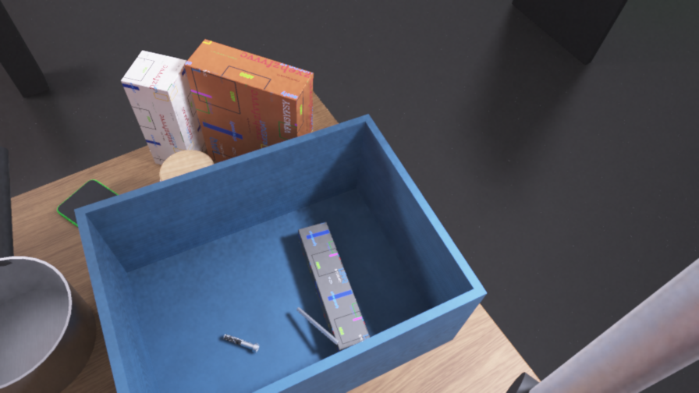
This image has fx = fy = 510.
- How far away from the viewer does the bolt seen at column 242, row 342 sit? Report lengths in feet. Just the number.
= 2
- distance camera the spot at pixel column 324, row 347
Report lengths in feet. Just the number.
= 2
- What depth would a depth sensor at the camera report for the box seen at column 247, row 100? Report lengths in feet. Just the number.
= 2
- Depth-wise, the spot at pixel column 533, row 364 or the spot at pixel column 531, row 197: which comes first?
= spot at pixel column 533, row 364
- I want to know how far the spot at pixel column 525, row 247 is from the camera. Report lengths in feet. Just the number.
= 6
- How far is the bolt seen at column 242, row 342 located from the box seen at column 247, row 100? Report lengths in feet. Just the number.
= 1
- From this vantage point, how far off is the spot at pixel column 457, row 244? Report lengths in feet. Just the number.
= 6
- How far away does the spot at pixel column 412, row 320 sit from the point where this was shot? Report lengths in feet. Just the number.
= 2
